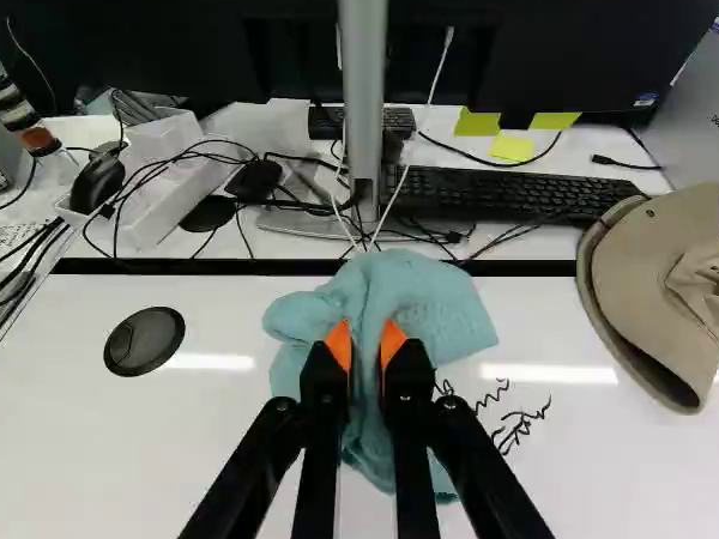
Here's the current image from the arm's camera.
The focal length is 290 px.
(1) Nearer to camera: the spot at (646, 468), or the round black disc near (146, 340)?
Solution: the spot at (646, 468)
(2) In this photo, does the beige cap near (665, 297) lie less than 70 centimetres from the point the shot was taken from?
Solution: yep
(3) Estimate depth: the keyboard near (509, 192). No need to be exact. Write numbers in words.
Solution: forty-five centimetres
(4) Let me know the depth of the spot at (572, 394). No need to be exact. Write numbers in words.
Solution: twenty-nine centimetres
(5) Depth reading at the spot at (269, 397)? No need to be exact. Write numbers in words.
Solution: thirty centimetres
(6) What's the range from the camera to the spot at (508, 175)? No need to be exact. Write numbers in words.
Solution: forty-nine centimetres
